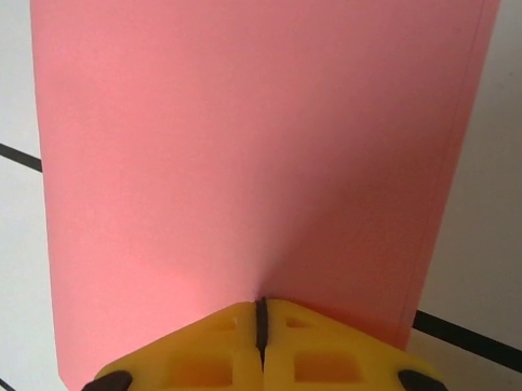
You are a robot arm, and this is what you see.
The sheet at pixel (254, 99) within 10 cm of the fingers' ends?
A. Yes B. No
A.
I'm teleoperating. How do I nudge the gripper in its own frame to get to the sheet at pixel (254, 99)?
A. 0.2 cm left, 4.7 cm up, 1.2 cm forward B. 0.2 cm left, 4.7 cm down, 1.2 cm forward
A.
